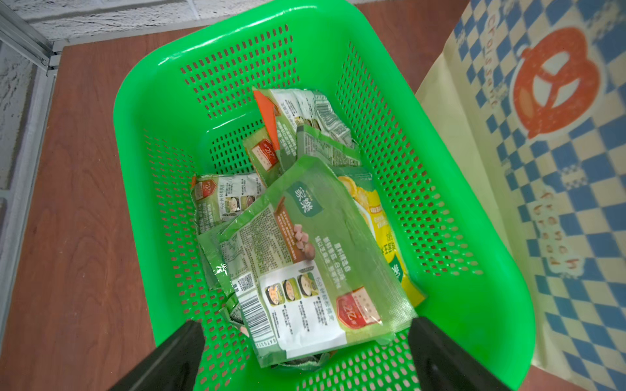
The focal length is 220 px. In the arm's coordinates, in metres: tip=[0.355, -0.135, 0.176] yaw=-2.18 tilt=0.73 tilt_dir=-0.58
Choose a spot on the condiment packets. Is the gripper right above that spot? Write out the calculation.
Condiment packets: at (305, 258)
Spot straight below the gripper: (311, 297)
Error right in the image ≈ -0.004 m
Error up in the image ≈ 0.027 m
Image right, in the arm's axes = (cos(yaw), sin(yaw)) = (cos(-2.18), sin(-2.18)) = (-0.572, -0.820)
Image up, in the arm's axes = (-sin(yaw), cos(yaw)) = (0.820, -0.572)
Move = error right * image right + error up * image up = -0.004 * (-0.572, -0.820) + 0.027 * (0.820, -0.572) = (0.024, -0.012) m
Target = tip + move = (0.355, -0.135) + (0.024, -0.012) = (0.379, -0.147) m
Length of the move = sqrt(0.024^2 + (-0.012)^2) = 0.027 m
Lined up (within 0.02 m)? 0.027 >= 0.02, so no
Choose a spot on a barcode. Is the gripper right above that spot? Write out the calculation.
Barcode: at (251, 313)
Spot straight below the gripper: (311, 297)
Error right in the image ≈ -0.054 m
Error up in the image ≈ -0.017 m
Image right, in the arm's axes = (cos(yaw), sin(yaw)) = (cos(-2.18), sin(-2.18)) = (-0.572, -0.820)
Image up, in the arm's axes = (-sin(yaw), cos(yaw)) = (0.820, -0.572)
Move = error right * image right + error up * image up = -0.054 * (-0.572, -0.820) + (-0.017) * (0.820, -0.572) = (0.017, 0.054) m
Target = tip + move = (0.355, -0.135) + (0.017, 0.054) = (0.372, -0.081) m
Length of the move = sqrt(0.017^2 + 0.054^2) = 0.057 m
Lined up (within 0.02 m)? 0.057 >= 0.02, so no
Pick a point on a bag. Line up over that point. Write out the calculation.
Bag: at (475, 176)
Spot straight below the gripper: (311, 297)
Error right in the image ≈ 0.146 m
Error up in the image ≈ 0.093 m
Image right, in the arm's axes = (cos(yaw), sin(yaw)) = (cos(-2.18), sin(-2.18)) = (-0.572, -0.820)
Image up, in the arm's axes = (-sin(yaw), cos(yaw)) = (0.820, -0.572)
Move = error right * image right + error up * image up = 0.146 * (-0.572, -0.820) + 0.093 * (0.820, -0.572) = (-0.007, -0.173) m
Target = tip + move = (0.355, -0.135) + (-0.007, -0.173) = (0.348, -0.308) m
Length of the move = sqrt((-0.007)^2 + (-0.173)^2) = 0.173 m
Lined up already (within 0.02 m)? 0.173 >= 0.02, so no
